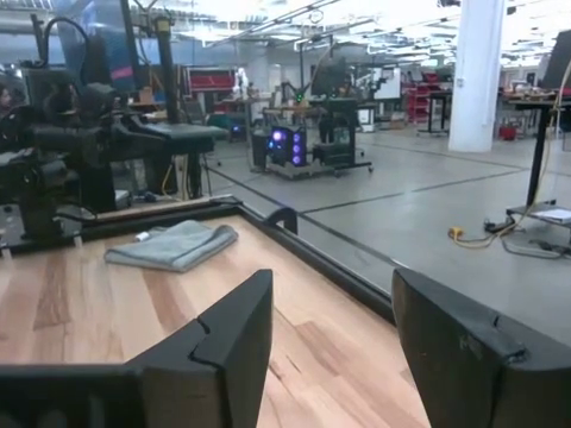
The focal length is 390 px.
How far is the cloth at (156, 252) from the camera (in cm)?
62.2
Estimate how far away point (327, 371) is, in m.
0.364
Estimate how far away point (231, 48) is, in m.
5.256
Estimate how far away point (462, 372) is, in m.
0.070
